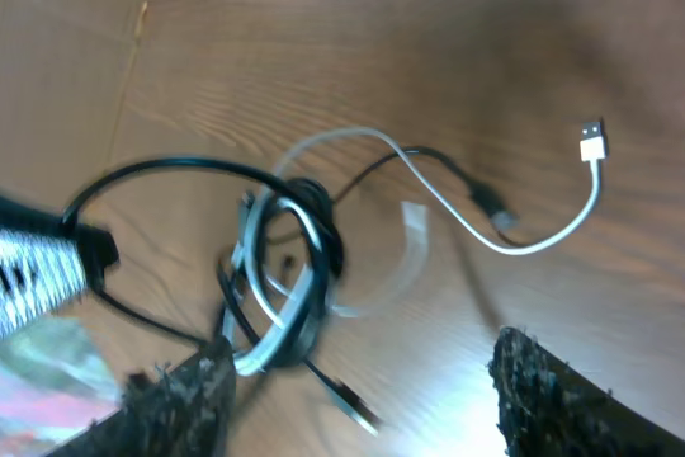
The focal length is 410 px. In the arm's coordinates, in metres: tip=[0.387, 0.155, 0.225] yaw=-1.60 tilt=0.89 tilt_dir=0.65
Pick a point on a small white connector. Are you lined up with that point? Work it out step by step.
Small white connector: pixel (593, 137)
Where the gripper would land if it went straight down: (567, 342)
Error right in the picture ≈ 0.030 m
Error up in the picture ≈ 0.134 m
Picture right, in the arm's axes = (cos(yaw), sin(yaw)) = (cos(-1.60), sin(-1.60)) = (-0.029, -1.000)
Picture up, in the arm's axes = (-sin(yaw), cos(yaw)) = (1.000, -0.029)
Move = error right × picture right + error up × picture up = 0.030 × (-0.029, -1.000) + 0.134 × (1.000, -0.029) = (0.133, -0.034) m
New position = tip + move = (0.387, 0.155) + (0.133, -0.034) = (0.520, 0.121) m
Length of the move = √(0.133² + (-0.034)²) = 0.137 m
Lined up (within 0.02 m)? 0.137 ≥ 0.02, so no
